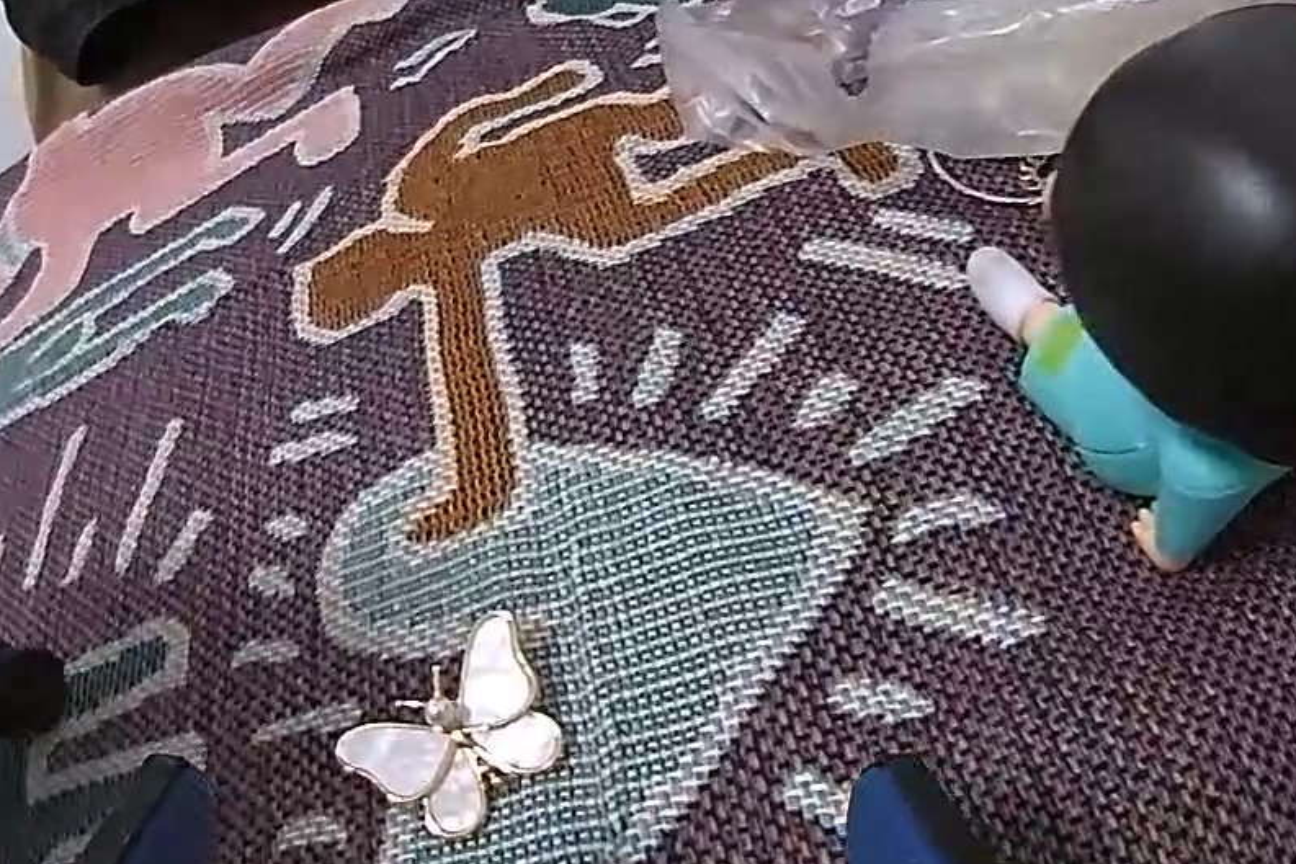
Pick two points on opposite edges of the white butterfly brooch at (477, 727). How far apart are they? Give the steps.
Physical size ≈ 3.4 cm
Edges: (390, 799), (539, 676)
Size in the image = √((539 − 390)² + (799 − 676)²) = 193 px
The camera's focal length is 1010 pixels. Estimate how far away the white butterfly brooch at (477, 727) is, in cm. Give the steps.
Distance from the camera = focal length × physical size / size in the image = 1010 × 3.4 / 193 = 17.8 cm
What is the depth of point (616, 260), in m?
0.247
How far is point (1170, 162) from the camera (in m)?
0.100
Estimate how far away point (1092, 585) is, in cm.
14.9
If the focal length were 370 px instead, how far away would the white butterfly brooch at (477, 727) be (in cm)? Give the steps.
Distance from the camera = focal length × physical size / size in the image = 370 × 3.4 / 193 = 6.5 cm
